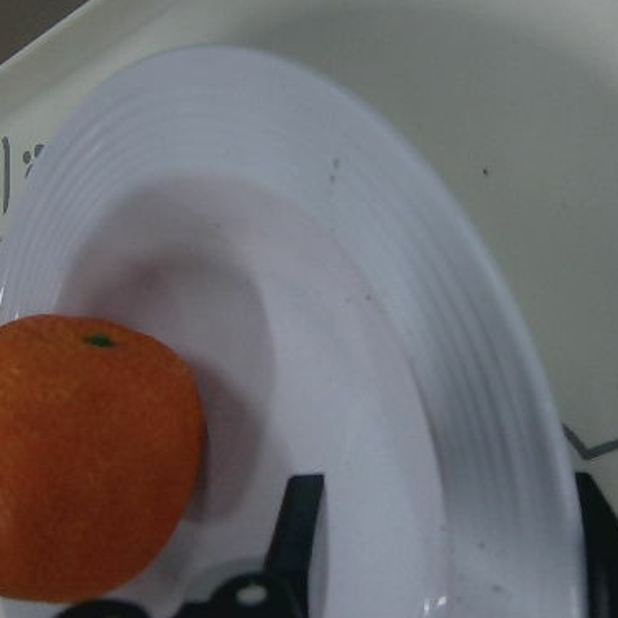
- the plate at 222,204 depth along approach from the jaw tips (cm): 7.8
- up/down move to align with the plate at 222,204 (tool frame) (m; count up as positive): 0.061
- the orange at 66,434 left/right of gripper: left
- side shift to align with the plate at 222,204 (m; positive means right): -0.060
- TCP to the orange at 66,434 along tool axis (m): 0.058
